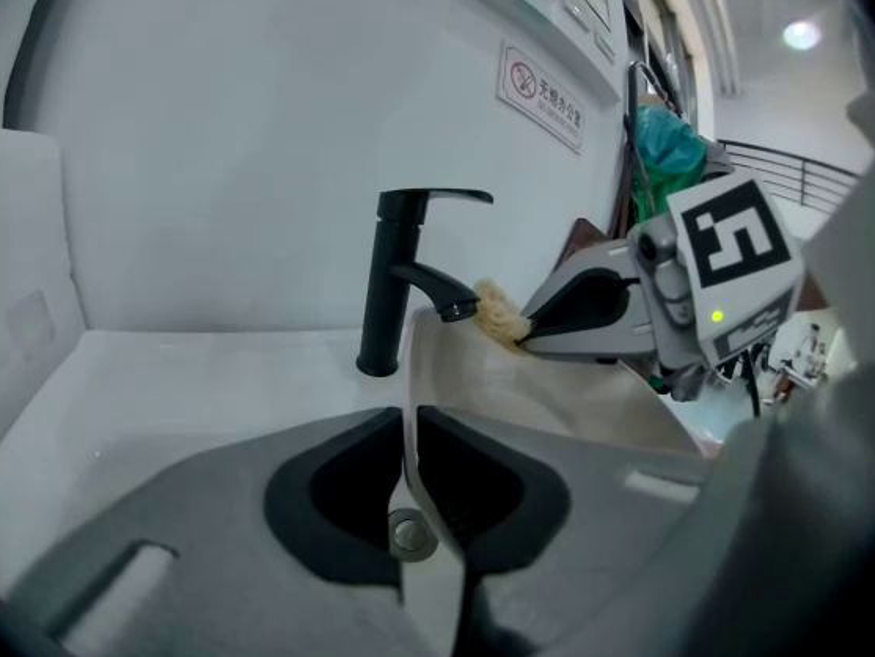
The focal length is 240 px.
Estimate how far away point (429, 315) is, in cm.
18.0
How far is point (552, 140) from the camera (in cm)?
35.7
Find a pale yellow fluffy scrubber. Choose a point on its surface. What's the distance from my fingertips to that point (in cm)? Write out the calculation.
Where the fingertips would meet: at (427, 403), depth ≈ 11.0 cm
Pale yellow fluffy scrubber: at (497, 316), depth ≈ 17.9 cm
Forward = object depth - fingertip depth = 17.9 - 11.0 = 6.9 cm
Right of the fingertips ≈ 6.0 cm
Down from the fingertips ≈ -3.6 cm
Distance = sqrt(forward^2 + right^2 + down^2) = sqrt(6.9^2 + 6.0^2 + (-3.6)^2) = 9.8 cm
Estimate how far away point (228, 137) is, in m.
0.184
